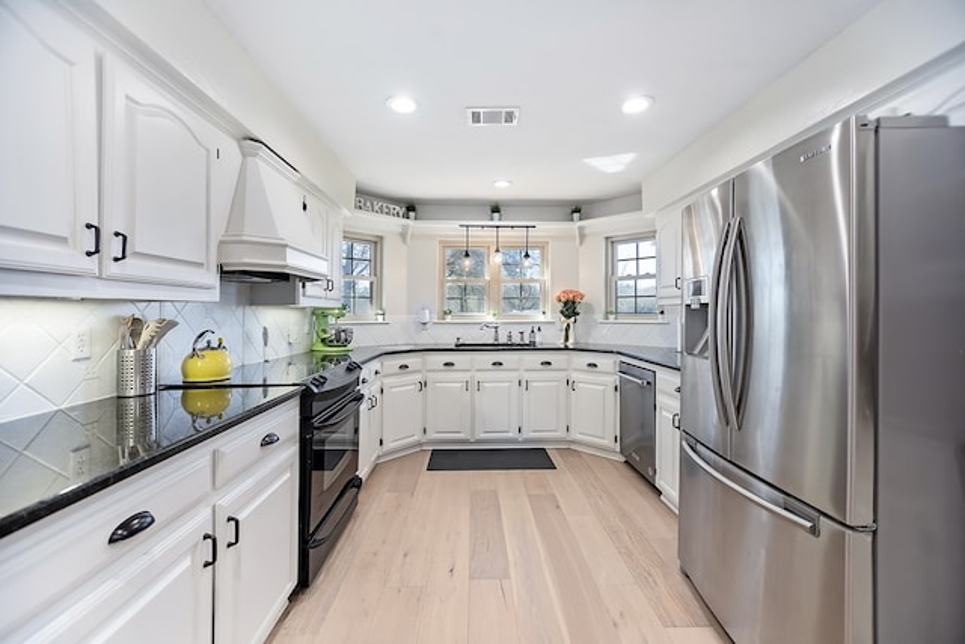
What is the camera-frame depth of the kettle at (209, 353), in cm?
194.7
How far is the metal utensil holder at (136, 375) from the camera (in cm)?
163.8
